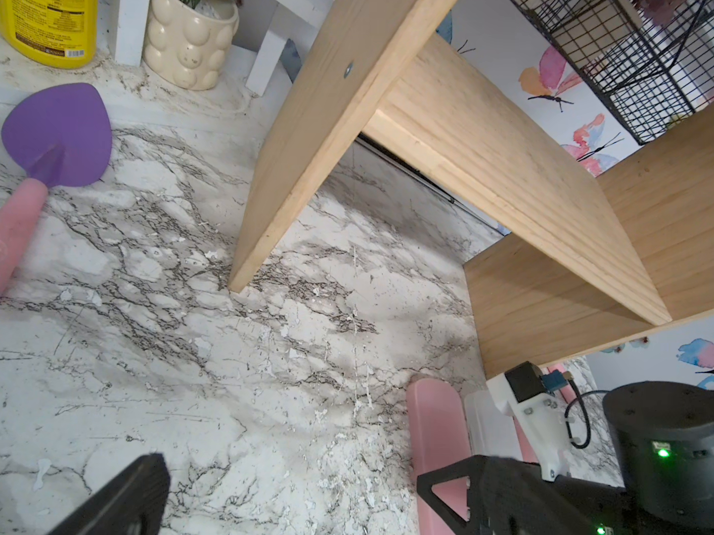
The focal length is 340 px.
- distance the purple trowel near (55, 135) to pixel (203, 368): 225 mm.
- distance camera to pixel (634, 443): 209 mm.
